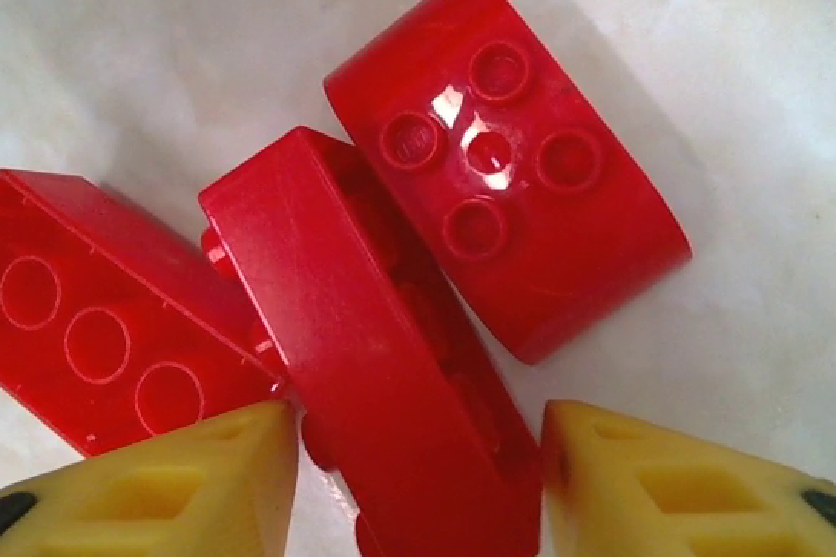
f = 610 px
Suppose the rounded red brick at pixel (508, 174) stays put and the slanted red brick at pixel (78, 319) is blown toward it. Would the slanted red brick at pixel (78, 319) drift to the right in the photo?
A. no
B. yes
B. yes
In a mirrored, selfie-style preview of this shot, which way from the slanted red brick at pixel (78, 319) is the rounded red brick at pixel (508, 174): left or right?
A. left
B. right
A. left
